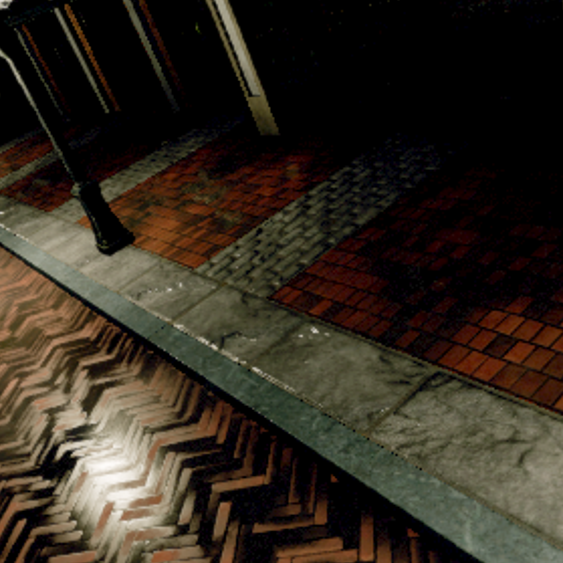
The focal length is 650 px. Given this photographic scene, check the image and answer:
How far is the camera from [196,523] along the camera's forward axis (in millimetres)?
3788

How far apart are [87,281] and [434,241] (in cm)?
392

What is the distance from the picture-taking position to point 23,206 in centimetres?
1134

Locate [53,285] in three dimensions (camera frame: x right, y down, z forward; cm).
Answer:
(-284, 5, 790)

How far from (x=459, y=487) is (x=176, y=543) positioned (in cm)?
163

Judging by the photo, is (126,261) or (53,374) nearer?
(53,374)

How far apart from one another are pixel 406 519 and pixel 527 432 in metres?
0.75

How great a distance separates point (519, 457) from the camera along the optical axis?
3.21 m

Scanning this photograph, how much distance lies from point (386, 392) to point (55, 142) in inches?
197

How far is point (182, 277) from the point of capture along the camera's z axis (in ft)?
20.9

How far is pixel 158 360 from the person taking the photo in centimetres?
549

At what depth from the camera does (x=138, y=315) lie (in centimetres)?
598

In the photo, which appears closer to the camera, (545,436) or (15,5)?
(545,436)

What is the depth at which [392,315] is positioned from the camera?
4.60 meters

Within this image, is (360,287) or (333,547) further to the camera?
(360,287)

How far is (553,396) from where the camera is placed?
3.48 m

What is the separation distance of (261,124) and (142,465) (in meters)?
6.20

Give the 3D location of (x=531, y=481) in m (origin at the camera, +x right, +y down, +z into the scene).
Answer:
(1.16, 0.92, 3.08)

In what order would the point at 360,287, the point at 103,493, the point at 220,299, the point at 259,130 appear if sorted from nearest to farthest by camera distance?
1. the point at 103,493
2. the point at 360,287
3. the point at 220,299
4. the point at 259,130

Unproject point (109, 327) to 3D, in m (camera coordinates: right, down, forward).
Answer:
(-1.71, 0.45, 6.34)

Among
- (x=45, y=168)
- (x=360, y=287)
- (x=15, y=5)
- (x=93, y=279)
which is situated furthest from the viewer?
(x=15, y=5)

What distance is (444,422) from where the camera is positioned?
3563mm

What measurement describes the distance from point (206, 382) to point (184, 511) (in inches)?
42.1
